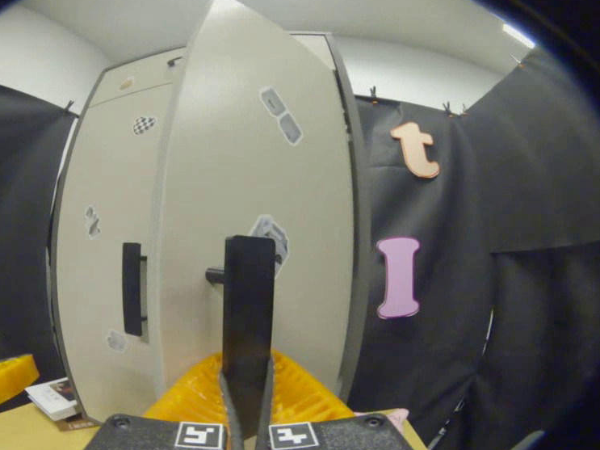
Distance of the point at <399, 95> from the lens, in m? 0.439
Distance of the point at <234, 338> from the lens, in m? 0.094
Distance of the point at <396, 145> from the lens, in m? 0.404
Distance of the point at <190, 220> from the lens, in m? 0.104
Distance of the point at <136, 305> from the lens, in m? 0.113
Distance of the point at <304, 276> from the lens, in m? 0.146
